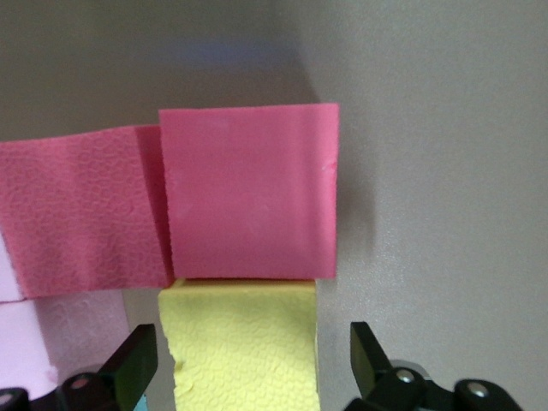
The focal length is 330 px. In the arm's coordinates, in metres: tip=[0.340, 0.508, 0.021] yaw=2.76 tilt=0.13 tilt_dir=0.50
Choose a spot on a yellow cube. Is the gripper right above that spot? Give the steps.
Yellow cube: pixel (244, 348)
Going straight down, the gripper lands at: (254, 327)
Error right in the image: about 0.002 m
Error up in the image: about 0.017 m, ignoring height (the point only appears below the landing spot because of the viewpoint)
Image right, in the arm's axes = (cos(yaw), sin(yaw)) = (cos(2.76), sin(2.76)) = (-0.928, 0.372)
Image up, in the arm's axes = (-sin(yaw), cos(yaw)) = (-0.372, -0.928)
Move = error right * image right + error up * image up = 0.002 * (-0.928, 0.372) + 0.017 * (-0.372, -0.928) = (-0.008, -0.015) m
Target = tip + move = (0.340, 0.508) + (-0.008, -0.015) = (0.332, 0.493) m
Length of the move = sqrt((-0.008)^2 + (-0.015)^2) = 0.017 m
Lined up (within 0.02 m)? 0.017 < 0.02, so yes
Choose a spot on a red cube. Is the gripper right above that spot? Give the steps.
Red cube: pixel (247, 200)
Going straight down, the gripper lands at: (254, 327)
Error right in the image: about 0.005 m, ignoring height (the point only appears left of the landing spot because of the viewpoint)
Error up in the image: about 0.072 m
Image right, in the arm's axes = (cos(yaw), sin(yaw)) = (cos(2.76), sin(2.76)) = (-0.928, 0.372)
Image up, in the arm's axes = (-sin(yaw), cos(yaw)) = (-0.372, -0.928)
Move = error right * image right + error up * image up = 0.005 * (-0.928, 0.372) + 0.072 * (-0.372, -0.928) = (-0.031, -0.065) m
Target = tip + move = (0.340, 0.508) + (-0.031, -0.065) = (0.309, 0.443) m
Length of the move = sqrt((-0.031)^2 + (-0.065)^2) = 0.072 m
Lined up (within 0.02 m)? 0.072 >= 0.02, so no
